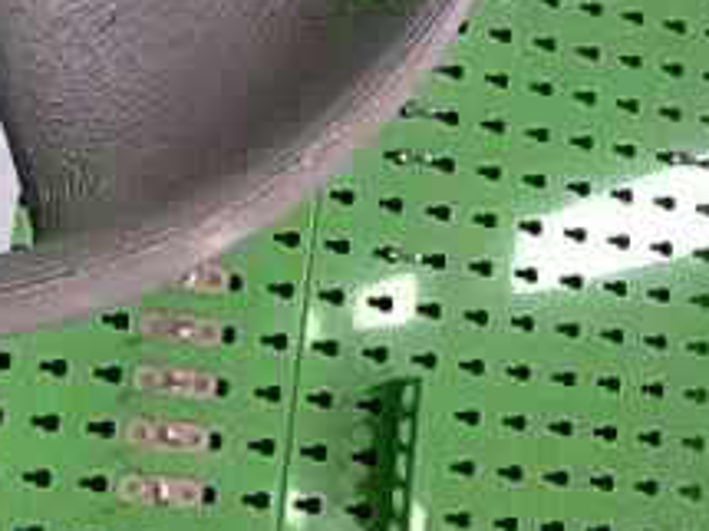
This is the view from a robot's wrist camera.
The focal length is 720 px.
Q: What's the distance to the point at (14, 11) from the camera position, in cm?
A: 12.5 cm
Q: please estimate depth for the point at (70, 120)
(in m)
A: 0.129 m
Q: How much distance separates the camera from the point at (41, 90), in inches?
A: 5.0 in
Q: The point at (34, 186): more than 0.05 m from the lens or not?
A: Yes
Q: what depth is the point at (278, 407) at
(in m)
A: 0.664 m
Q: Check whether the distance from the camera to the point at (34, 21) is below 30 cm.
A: Yes
